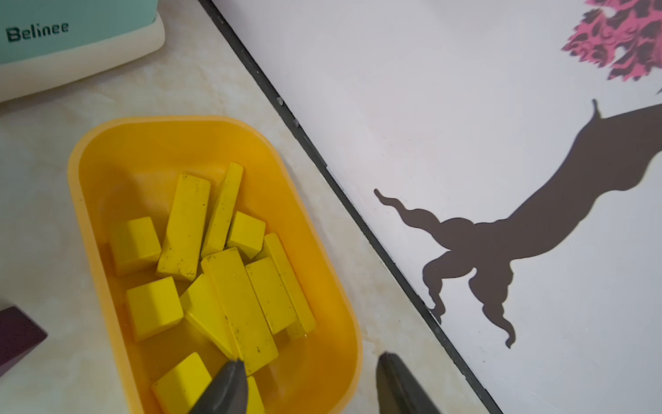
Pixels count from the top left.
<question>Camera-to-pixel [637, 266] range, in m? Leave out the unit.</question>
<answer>0.320</answer>
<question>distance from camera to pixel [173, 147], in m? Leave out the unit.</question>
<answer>0.262</answer>
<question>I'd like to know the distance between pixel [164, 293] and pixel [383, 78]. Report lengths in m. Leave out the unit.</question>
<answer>0.321</answer>
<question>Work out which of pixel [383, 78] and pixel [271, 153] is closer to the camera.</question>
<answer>pixel [271, 153]</answer>
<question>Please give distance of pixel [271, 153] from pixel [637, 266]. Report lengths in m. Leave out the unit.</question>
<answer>0.379</answer>
